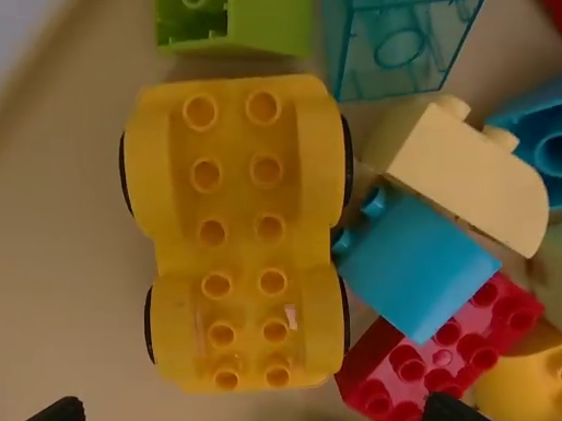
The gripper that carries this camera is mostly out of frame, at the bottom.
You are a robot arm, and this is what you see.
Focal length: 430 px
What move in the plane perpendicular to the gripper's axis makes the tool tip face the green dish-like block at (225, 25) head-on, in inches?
Left by 0.3 inches, then up by 3.1 inches.
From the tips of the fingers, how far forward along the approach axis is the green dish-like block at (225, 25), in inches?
~2.1 inches.
